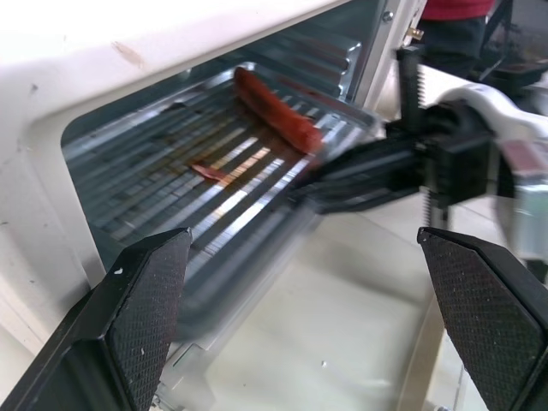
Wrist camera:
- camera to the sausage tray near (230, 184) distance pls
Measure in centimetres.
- Approximately 21.5 cm.
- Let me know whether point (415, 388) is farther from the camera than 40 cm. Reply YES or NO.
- NO
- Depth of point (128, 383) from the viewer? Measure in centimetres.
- Roughly 6.2 cm from the viewpoint.
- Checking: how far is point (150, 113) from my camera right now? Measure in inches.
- Looks like 9.9 in.
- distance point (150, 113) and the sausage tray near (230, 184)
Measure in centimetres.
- 9.4 cm
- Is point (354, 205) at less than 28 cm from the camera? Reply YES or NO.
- YES
